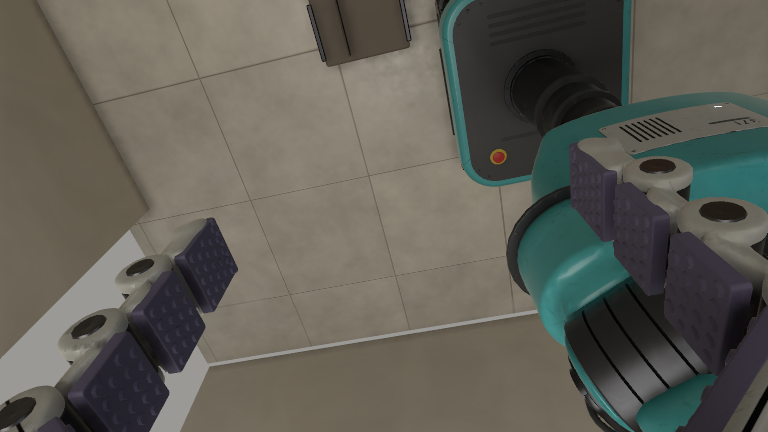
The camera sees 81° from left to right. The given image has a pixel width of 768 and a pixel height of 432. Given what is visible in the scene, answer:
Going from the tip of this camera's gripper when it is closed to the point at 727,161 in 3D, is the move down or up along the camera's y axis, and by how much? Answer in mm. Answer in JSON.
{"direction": "up", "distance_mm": 58}

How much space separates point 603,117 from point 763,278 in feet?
2.197

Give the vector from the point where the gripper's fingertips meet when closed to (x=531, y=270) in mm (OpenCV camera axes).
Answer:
(157, 61, 335)

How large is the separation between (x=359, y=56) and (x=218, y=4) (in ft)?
1.465

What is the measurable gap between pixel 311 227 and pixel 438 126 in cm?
60.7

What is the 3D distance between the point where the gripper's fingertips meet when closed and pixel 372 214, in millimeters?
1529

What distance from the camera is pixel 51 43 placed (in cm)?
136.3

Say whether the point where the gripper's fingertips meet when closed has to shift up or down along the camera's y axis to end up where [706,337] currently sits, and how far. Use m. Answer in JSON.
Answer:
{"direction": "down", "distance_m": 0.024}

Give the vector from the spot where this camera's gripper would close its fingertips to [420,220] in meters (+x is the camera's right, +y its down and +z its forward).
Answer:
(0.135, 0.019, 1.538)

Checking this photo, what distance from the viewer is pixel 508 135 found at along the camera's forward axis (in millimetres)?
1276

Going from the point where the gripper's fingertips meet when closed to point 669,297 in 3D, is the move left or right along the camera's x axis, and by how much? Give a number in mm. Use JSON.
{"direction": "right", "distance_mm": 59}

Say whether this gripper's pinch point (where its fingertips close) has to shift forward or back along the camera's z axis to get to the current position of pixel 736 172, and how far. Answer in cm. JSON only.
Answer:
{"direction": "forward", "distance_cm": 33.6}

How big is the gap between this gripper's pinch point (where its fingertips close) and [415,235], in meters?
1.577

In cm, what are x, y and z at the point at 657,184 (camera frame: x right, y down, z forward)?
(6.5, -0.7, 10.6)

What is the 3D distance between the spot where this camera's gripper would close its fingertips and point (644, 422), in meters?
0.316

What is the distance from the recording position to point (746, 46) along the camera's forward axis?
1.379 m

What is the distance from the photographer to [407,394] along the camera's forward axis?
66.54 inches

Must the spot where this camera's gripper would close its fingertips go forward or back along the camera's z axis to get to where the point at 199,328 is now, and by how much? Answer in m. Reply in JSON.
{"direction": "back", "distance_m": 0.018}

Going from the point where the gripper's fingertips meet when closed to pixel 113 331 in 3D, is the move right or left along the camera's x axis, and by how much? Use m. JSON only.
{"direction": "left", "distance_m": 0.065}

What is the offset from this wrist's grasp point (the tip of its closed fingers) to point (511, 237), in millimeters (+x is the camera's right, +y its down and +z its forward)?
(148, 27, 378)
